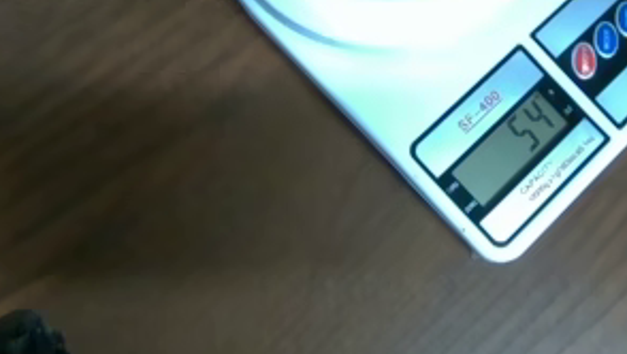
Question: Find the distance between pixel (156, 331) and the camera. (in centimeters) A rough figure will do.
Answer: about 29 centimetres

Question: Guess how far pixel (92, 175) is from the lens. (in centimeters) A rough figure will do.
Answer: about 30 centimetres

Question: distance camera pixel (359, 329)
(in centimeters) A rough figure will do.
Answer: about 28 centimetres

